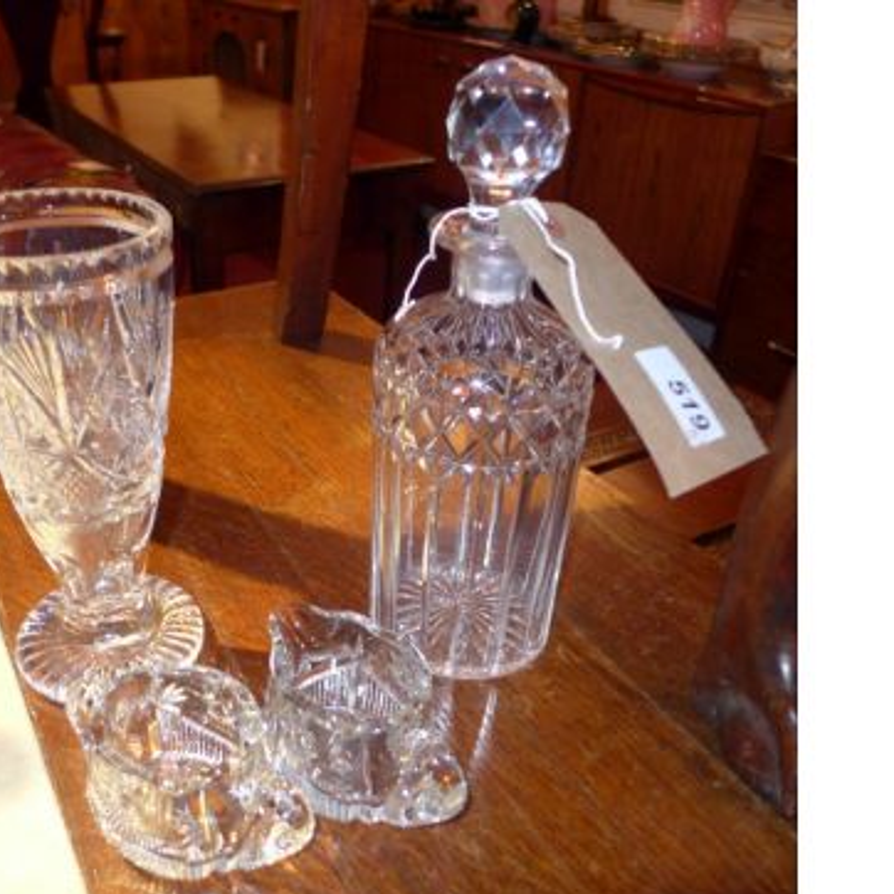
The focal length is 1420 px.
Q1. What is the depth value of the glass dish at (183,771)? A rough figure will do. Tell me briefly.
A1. Somewhere near 536 mm.

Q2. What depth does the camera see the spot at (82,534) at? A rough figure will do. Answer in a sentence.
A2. Its depth is about 622 mm.

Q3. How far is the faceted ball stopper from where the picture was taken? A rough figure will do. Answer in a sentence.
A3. The depth is 529 mm.

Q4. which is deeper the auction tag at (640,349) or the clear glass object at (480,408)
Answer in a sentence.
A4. The clear glass object is deeper.

